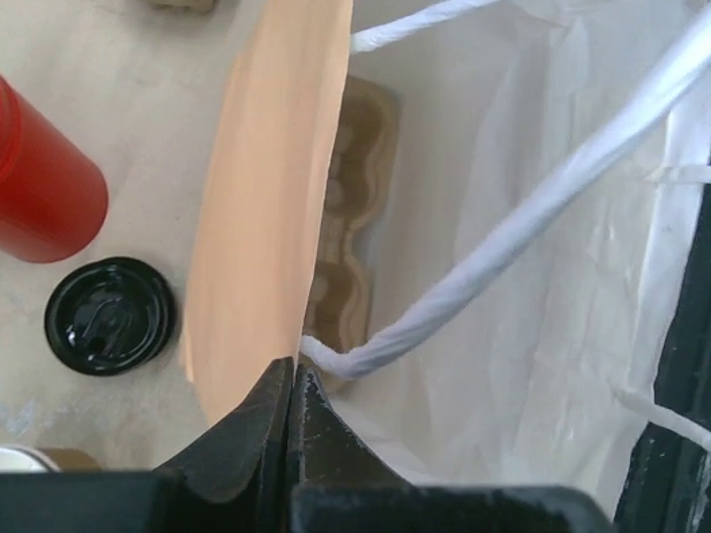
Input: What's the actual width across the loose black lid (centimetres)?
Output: About 9.6 centimetres, judging by the image.
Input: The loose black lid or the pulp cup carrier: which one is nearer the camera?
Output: It looks like the pulp cup carrier is nearer.
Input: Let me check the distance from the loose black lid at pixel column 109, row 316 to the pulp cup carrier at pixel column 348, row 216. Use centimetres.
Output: Straight line: 24.0 centimetres.
